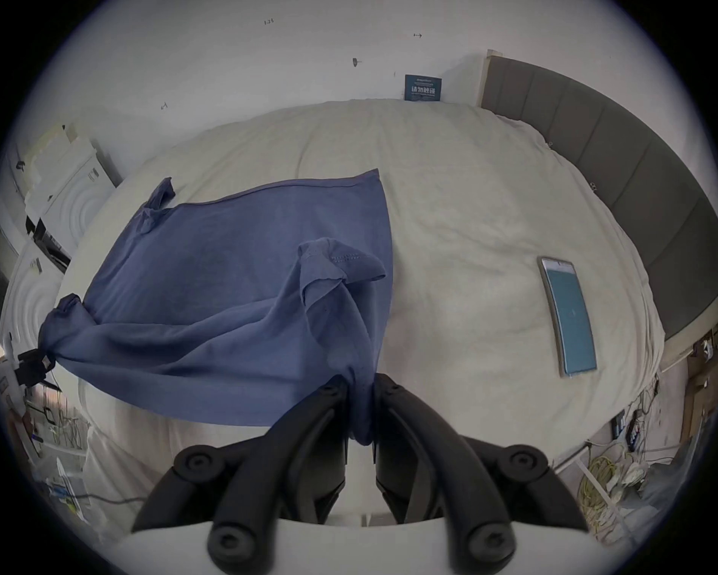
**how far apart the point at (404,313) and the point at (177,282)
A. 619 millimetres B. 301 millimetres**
B.

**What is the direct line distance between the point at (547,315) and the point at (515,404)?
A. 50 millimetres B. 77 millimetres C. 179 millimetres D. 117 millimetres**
D.

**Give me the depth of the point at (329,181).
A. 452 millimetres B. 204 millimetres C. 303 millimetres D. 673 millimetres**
C.

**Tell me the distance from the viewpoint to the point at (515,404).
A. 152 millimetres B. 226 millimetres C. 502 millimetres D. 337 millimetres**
A.

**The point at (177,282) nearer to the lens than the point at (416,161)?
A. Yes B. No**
A.

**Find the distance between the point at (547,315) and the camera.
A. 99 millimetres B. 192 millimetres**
B.

